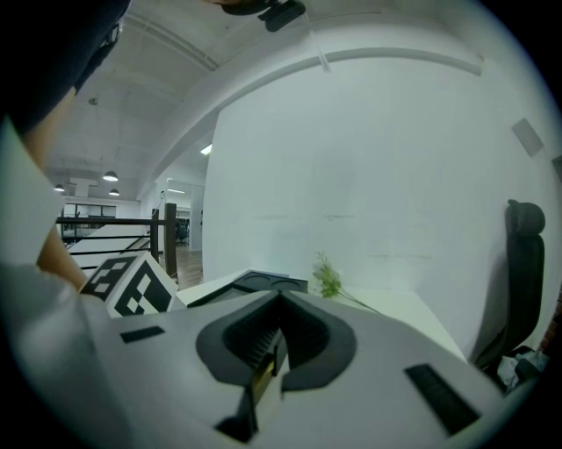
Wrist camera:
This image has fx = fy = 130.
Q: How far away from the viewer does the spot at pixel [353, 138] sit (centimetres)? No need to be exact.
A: 48 cm.
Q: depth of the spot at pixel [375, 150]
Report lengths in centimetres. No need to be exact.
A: Around 44 cm.
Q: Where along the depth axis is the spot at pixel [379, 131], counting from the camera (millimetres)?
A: Somewhere near 422 mm.
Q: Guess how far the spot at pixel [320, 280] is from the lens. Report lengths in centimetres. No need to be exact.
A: The camera is 41 cm from the spot at pixel [320, 280].
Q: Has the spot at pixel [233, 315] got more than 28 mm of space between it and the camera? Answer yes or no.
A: Yes.
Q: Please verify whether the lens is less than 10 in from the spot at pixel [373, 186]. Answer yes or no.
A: No.
